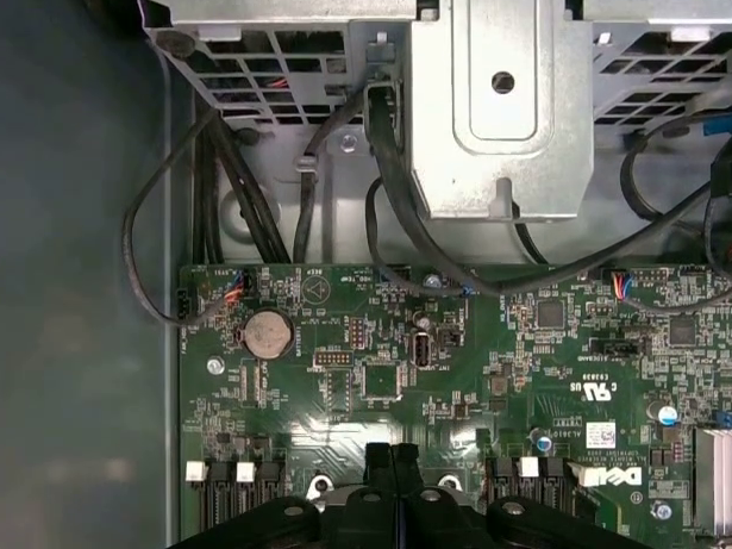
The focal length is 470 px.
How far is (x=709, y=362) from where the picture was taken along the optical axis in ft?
0.67

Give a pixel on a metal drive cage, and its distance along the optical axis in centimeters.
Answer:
(499, 108), 12.4 centimeters

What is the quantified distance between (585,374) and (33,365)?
20.1 centimetres

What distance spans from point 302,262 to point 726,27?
16.8 cm

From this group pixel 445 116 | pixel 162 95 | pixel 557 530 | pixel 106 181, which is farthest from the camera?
pixel 162 95

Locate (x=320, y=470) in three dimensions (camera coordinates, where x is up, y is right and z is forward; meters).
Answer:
(-0.086, -0.020, 0.204)

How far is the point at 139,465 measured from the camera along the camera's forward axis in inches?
6.93

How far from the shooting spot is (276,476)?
193mm

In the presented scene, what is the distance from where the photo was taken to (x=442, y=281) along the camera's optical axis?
0.674 ft

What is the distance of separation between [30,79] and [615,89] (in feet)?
0.61

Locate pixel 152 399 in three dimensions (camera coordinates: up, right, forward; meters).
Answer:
(-0.050, -0.086, 0.188)

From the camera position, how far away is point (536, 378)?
8.07 inches

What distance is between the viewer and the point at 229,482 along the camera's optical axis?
0.632 ft

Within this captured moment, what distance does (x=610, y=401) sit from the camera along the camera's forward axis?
20.5 cm

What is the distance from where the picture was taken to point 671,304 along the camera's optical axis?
8.09 inches

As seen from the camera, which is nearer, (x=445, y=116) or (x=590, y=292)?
(x=445, y=116)

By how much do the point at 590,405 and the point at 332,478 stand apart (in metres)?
0.12

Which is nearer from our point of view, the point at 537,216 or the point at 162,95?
the point at 537,216
